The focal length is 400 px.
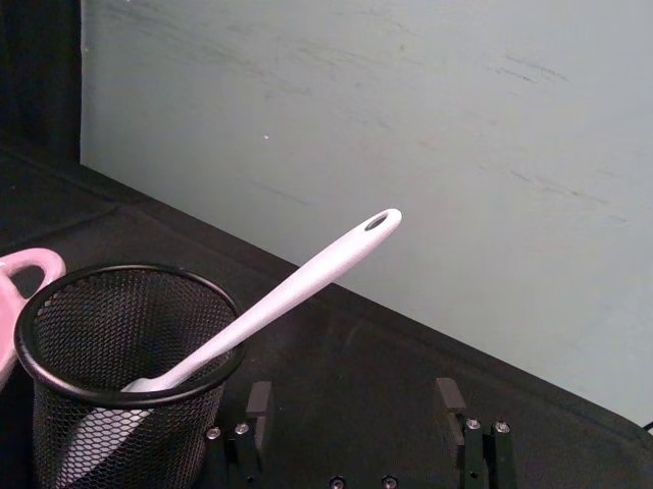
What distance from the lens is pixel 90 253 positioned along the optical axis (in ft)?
1.186

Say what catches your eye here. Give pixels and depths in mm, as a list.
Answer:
- spoon (297, 289): 162 mm
- cup (111, 366): 218 mm

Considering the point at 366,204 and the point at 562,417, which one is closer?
the point at 562,417

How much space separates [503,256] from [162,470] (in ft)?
2.095

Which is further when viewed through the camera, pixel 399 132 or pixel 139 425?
pixel 399 132

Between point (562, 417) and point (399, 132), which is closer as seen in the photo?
point (562, 417)

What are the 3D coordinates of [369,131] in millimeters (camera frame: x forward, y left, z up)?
(678, -75, 192)

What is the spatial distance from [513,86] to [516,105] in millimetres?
29

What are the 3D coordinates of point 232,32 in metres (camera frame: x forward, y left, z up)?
(0.690, 0.162, 0.369)

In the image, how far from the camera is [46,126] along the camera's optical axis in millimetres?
800

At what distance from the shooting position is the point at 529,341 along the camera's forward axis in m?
0.726

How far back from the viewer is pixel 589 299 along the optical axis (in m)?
0.666

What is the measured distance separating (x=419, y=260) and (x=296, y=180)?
0.887 ft

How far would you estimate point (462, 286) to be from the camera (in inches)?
28.60

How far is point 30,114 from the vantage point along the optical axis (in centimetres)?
78.5

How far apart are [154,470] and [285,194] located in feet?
2.058

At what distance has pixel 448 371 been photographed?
372 mm

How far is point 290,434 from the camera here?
271 mm
